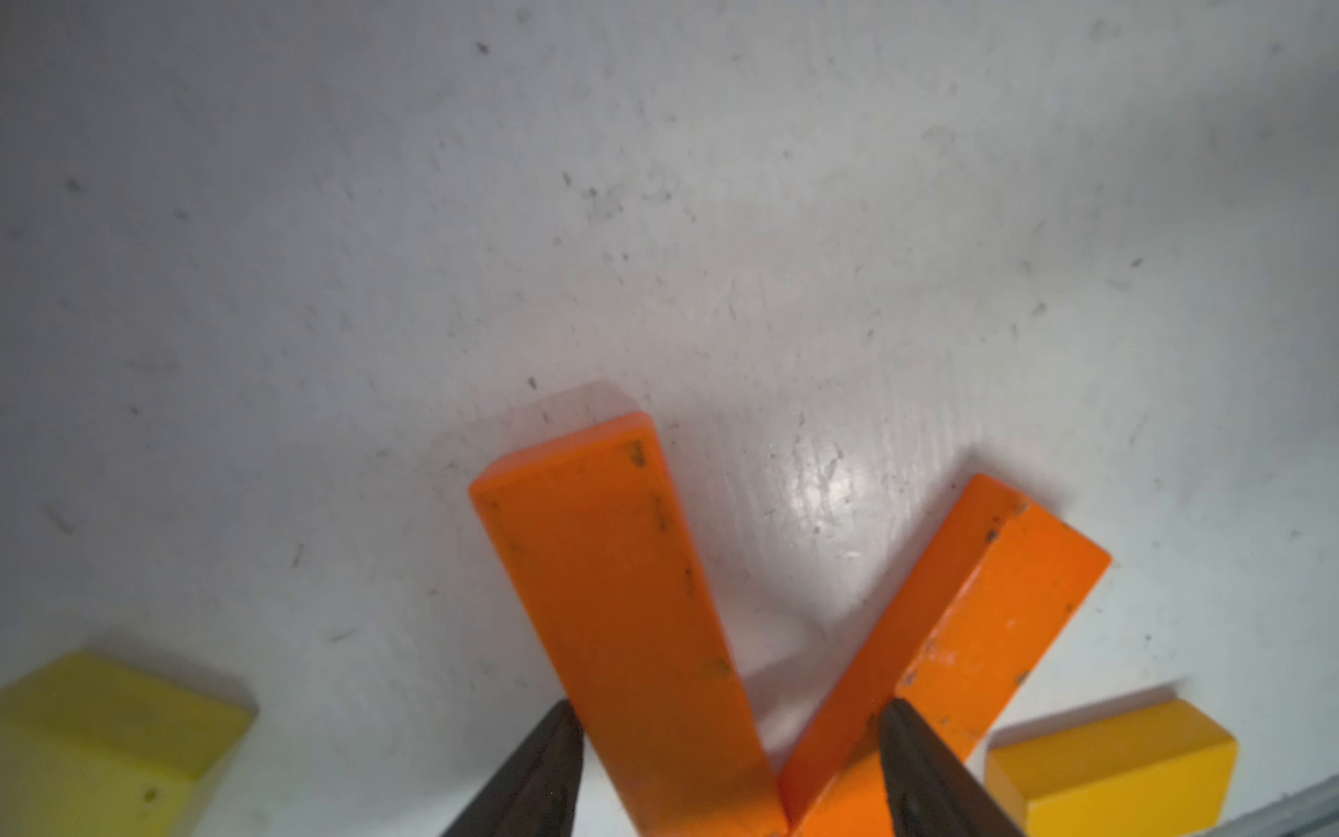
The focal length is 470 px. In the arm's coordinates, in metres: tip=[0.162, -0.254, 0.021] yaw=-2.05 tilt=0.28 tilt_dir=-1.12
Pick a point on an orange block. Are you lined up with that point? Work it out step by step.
Orange block: at (579, 510)
Where the gripper would land: (706, 709)
Error right in the picture ≈ -0.021 m
Error up in the picture ≈ 0.045 m
Picture right, in the arm's axes = (cos(yaw), sin(yaw)) = (cos(-2.05), sin(-2.05)) = (-0.461, -0.887)
Picture up, in the arm's axes = (-sin(yaw), cos(yaw)) = (0.887, -0.461)
Move = error right × picture right + error up × picture up = -0.021 × (-0.461, -0.887) + 0.045 × (0.887, -0.461) = (0.050, -0.002) m
New position = tip + move = (0.162, -0.254) + (0.050, -0.002) = (0.212, -0.256) m
Length of the move = √(0.050² + (-0.002)²) = 0.050 m
Lined up (within 0.02 m)? 0.050 ≥ 0.02, so no
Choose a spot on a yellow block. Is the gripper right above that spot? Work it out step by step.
Yellow block: at (1132, 774)
Where the gripper would land: (706, 709)
Error right in the picture ≈ 0.105 m
Error up in the picture ≈ -0.029 m
Picture right, in the arm's axes = (cos(yaw), sin(yaw)) = (cos(-2.05), sin(-2.05)) = (-0.461, -0.887)
Picture up, in the arm's axes = (-sin(yaw), cos(yaw)) = (0.887, -0.461)
Move = error right × picture right + error up × picture up = 0.105 × (-0.461, -0.887) + (-0.029) × (0.887, -0.461) = (-0.074, -0.080) m
New position = tip + move = (0.162, -0.254) + (-0.074, -0.080) = (0.088, -0.334) m
Length of the move = √((-0.074)² + (-0.080)²) = 0.109 m
Lined up (within 0.02 m)? 0.109 ≥ 0.02, so no
